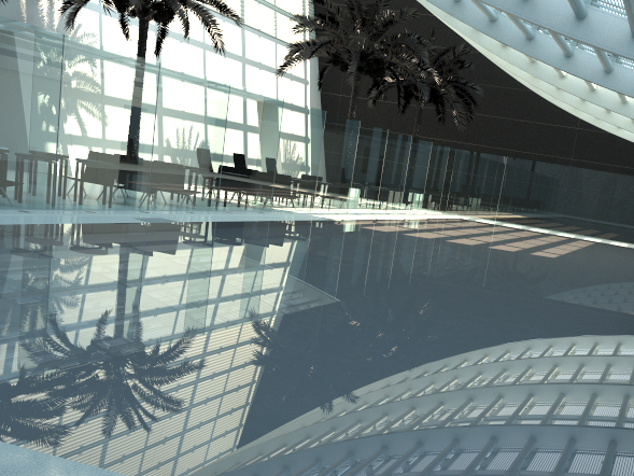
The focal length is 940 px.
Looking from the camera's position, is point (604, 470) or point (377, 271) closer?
point (604, 470)

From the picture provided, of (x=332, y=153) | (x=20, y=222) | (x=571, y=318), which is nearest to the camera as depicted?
(x=571, y=318)

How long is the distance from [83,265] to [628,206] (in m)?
31.4

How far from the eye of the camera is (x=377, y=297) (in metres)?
11.3

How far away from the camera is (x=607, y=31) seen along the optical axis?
1567 cm

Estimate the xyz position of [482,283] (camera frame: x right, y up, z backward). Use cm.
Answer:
(259, -70, -1470)

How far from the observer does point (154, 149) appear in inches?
722

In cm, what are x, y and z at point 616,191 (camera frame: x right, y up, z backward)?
(1202, 188, -3810)

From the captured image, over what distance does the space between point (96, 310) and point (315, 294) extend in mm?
3370

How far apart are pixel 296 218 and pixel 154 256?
11.4 metres

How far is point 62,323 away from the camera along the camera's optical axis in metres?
7.27

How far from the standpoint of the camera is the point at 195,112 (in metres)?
19.6

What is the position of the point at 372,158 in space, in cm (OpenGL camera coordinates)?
(177, 241, -3038)

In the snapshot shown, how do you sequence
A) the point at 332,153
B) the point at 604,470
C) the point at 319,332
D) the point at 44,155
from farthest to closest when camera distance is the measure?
the point at 332,153 > the point at 44,155 > the point at 319,332 > the point at 604,470

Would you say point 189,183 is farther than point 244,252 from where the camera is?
Yes

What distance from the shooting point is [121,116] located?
17201 millimetres

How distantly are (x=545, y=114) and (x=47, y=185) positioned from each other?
1132 inches

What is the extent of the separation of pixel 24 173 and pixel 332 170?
13172 mm

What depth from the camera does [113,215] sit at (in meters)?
16.5

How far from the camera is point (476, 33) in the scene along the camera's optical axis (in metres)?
28.7

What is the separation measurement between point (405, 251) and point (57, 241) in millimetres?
8113

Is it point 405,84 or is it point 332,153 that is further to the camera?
point 405,84

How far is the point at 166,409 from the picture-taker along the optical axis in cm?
531
